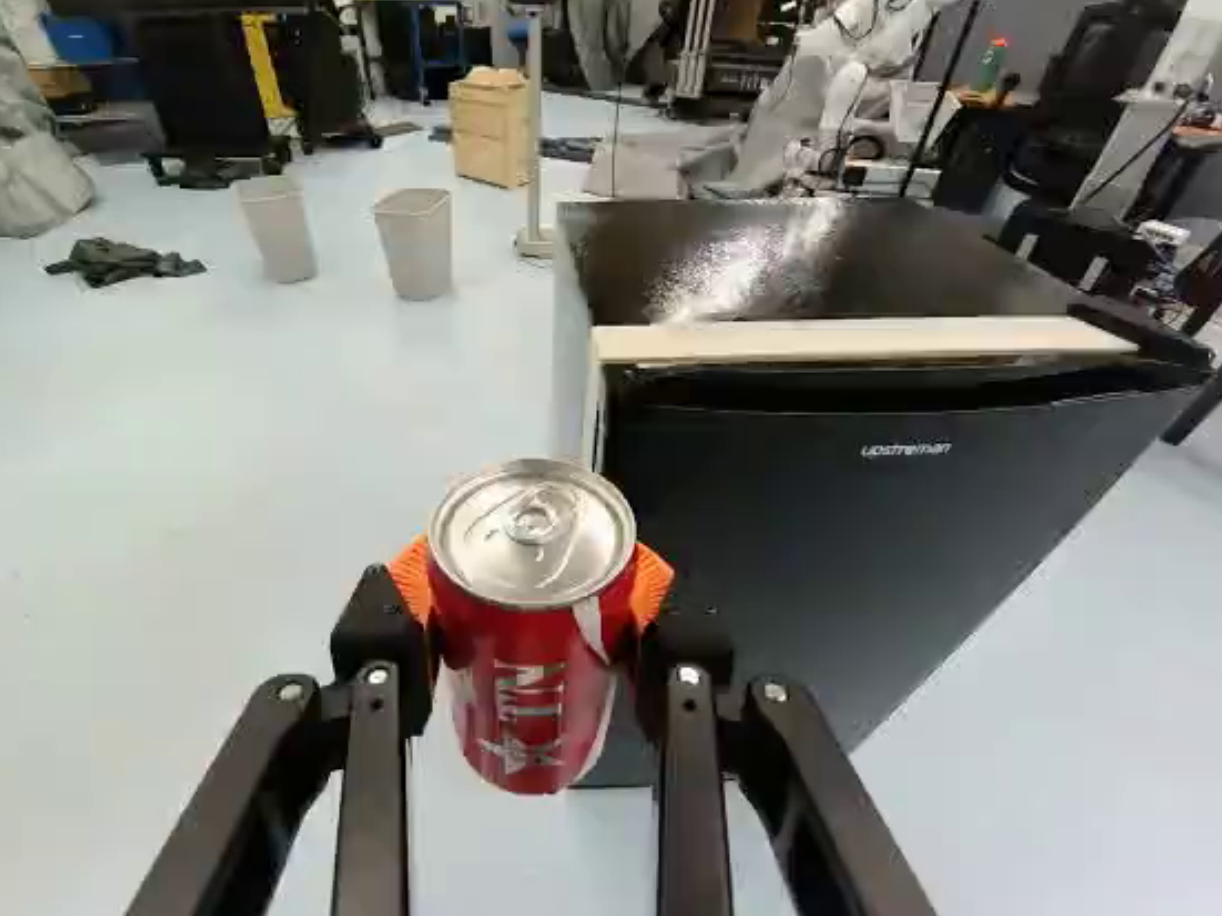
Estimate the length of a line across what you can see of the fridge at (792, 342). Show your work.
True size ≈ 58.1 cm
Opposite edges: (646, 202), (1032, 571)
Size in pixels = sqrt((1032 - 646)^2 + (571 - 202)^2) = 534 px
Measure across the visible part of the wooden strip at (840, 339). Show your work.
True size ≈ 42.6 cm
Opposite edges: (593, 343), (1114, 336)
Size in pixels = sqrt((1114 - 593)^2 + (343 - 336)^2) = 521 px
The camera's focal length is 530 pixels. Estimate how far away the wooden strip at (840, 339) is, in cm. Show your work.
Distance = focal length * true size / size in pixels = 530 * 42.6 / 521 = 43.3 cm
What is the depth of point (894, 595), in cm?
53.5
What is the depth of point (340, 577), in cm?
119.7
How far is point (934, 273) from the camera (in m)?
0.50
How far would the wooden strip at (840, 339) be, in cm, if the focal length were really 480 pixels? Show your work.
Distance = focal length * true size / size in pixels = 480 * 42.6 / 521 = 39.2 cm
